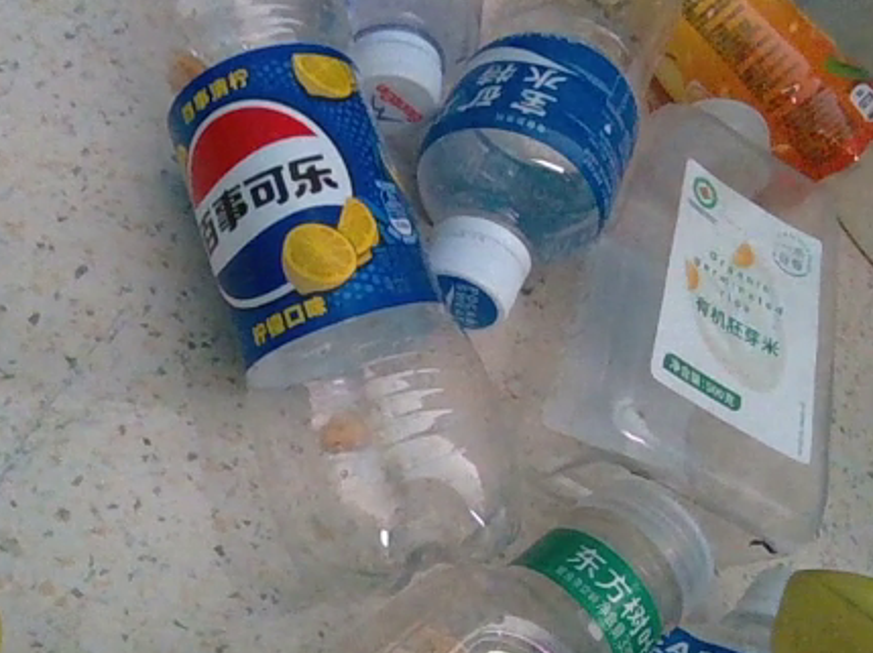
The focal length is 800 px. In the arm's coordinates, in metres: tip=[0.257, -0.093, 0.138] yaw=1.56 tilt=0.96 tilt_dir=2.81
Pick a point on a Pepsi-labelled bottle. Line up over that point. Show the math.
Pepsi-labelled bottle: at (369, 407)
Where the gripper would land: (178, 639)
Error right in the picture ≈ 0.030 m
Error up in the picture ≈ 0.050 m
Picture right, in the arm's axes = (cos(yaw), sin(yaw)) = (cos(1.56), sin(1.56)) = (0.011, 1.000)
Picture up, in the arm's axes = (-sin(yaw), cos(yaw)) = (-1.000, 0.011)
Move = error right × picture right + error up × picture up = 0.030 × (0.011, 1.000) + 0.050 × (-1.000, 0.011) = (-0.050, 0.031) m
Target = tip + move = (0.257, -0.093) + (-0.050, 0.031) = (0.207, -0.062) m
Distance to move = √((-0.050)² + 0.031²) = 0.059 m
Lined up before moving (within 0.02 m)? 0.059 ≥ 0.02, so no
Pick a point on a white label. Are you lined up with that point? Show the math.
White label: at (741, 302)
Where the gripper would land: (178, 639)
Error right in the picture ≈ 0.156 m
Error up in the picture ≈ 0.101 m
Picture right, in the arm's axes = (cos(yaw), sin(yaw)) = (cos(1.56), sin(1.56)) = (0.011, 1.000)
Picture up, in the arm's axes = (-sin(yaw), cos(yaw)) = (-1.000, 0.011)
Move = error right × picture right + error up × picture up = 0.156 × (0.011, 1.000) + 0.101 × (-1.000, 0.011) = (-0.099, 0.157) m
Target = tip + move = (0.257, -0.093) + (-0.099, 0.157) = (0.158, 0.064) m
Distance to move = √((-0.099)² + 0.157²) = 0.186 m
Lined up (within 0.02 m)? 0.186 ≥ 0.02, so no
